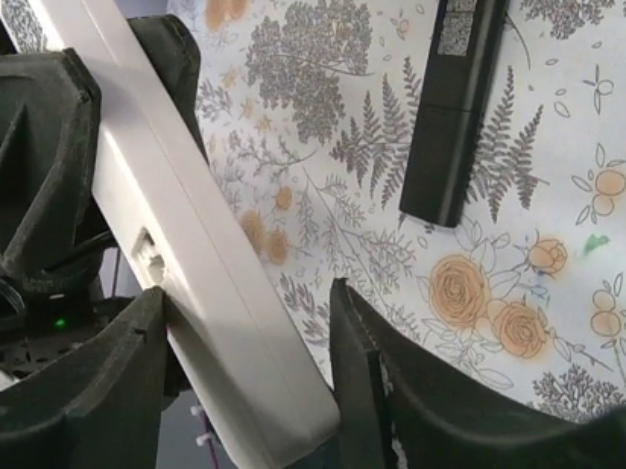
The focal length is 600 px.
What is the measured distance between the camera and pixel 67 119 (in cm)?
12.7

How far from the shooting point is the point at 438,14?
0.323 m

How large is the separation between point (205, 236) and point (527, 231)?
0.694 feet

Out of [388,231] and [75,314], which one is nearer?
[75,314]

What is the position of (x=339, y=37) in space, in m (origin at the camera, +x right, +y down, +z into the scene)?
(0.018, -0.135, 0.408)

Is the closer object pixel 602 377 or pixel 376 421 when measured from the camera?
pixel 376 421

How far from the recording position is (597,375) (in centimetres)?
27.4

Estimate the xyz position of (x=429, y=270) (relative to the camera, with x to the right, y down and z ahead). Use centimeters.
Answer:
(6.6, 2.1, 35.0)

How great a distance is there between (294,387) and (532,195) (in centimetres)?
20.8

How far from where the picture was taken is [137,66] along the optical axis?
0.451 ft

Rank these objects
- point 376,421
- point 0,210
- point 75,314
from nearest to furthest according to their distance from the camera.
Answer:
point 376,421 → point 0,210 → point 75,314

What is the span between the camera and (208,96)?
560mm

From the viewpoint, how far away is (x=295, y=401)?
127 millimetres

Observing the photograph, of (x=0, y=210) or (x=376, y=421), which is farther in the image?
(x=0, y=210)

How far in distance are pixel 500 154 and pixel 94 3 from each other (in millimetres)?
225

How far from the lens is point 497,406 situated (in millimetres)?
79

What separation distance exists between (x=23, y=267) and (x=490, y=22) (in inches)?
9.61

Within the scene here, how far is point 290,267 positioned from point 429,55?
0.195m

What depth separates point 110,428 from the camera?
86 millimetres

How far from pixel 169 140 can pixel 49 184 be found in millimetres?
36

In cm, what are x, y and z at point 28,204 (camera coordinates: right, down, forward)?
(-8.6, -0.9, 17.4)

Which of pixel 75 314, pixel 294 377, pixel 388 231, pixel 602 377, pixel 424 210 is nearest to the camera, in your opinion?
pixel 294 377

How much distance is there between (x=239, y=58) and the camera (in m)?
0.515
